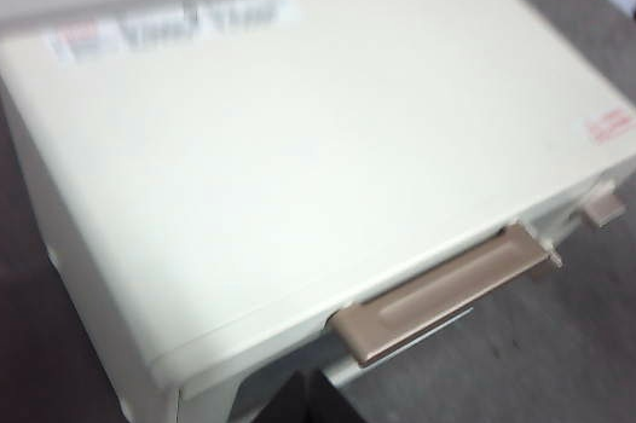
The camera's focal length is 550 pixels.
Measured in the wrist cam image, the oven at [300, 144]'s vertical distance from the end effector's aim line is 1 inch up.
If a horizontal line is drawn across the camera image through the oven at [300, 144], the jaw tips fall below it.
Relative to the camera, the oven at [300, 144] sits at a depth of 11 inches.
